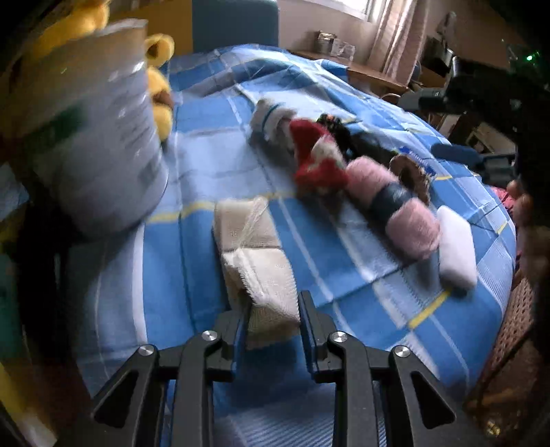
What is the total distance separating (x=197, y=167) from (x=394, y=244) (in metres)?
0.212

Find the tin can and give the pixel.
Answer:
[100,137]

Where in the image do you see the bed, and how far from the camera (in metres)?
[212,162], 0.213 metres

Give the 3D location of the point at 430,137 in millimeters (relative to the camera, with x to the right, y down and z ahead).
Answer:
(414, -268, 391)

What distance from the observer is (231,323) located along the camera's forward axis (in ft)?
0.286

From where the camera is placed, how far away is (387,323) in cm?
13.0

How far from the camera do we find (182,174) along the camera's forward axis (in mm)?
197

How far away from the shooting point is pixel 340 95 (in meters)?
0.379

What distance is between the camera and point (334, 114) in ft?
1.087

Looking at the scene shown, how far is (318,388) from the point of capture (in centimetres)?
10.4

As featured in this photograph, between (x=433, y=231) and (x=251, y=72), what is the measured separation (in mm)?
508

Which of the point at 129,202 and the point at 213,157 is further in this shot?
the point at 213,157

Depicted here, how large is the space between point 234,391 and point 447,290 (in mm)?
209

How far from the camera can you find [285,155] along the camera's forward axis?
0.235 metres

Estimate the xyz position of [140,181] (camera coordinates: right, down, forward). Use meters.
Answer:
(-0.111, -0.049, 0.147)

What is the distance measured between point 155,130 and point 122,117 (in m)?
0.058

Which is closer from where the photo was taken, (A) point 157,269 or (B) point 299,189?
(A) point 157,269

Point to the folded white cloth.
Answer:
(256, 254)

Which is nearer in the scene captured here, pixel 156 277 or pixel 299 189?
pixel 156 277

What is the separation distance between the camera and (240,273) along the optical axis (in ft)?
0.352
